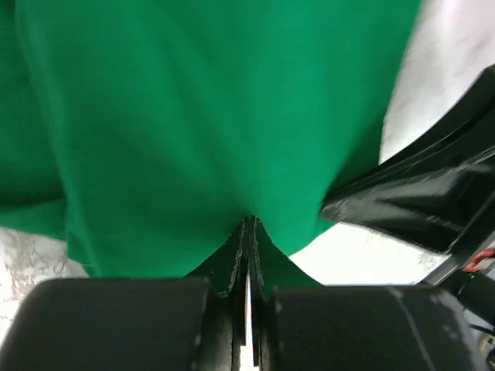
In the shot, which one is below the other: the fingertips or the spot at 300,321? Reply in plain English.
In the shot, the spot at 300,321 is below the fingertips.

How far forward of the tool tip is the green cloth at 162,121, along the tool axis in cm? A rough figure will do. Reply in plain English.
Projected onto the approach axis, the distance from the fingertips to the green cloth at 162,121 comes to 4 cm.

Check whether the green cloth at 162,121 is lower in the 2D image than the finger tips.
No.

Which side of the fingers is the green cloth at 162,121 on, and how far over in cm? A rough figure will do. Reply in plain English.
The left-right offset of the green cloth at 162,121 with respect to the end effector is 4 cm to the left.

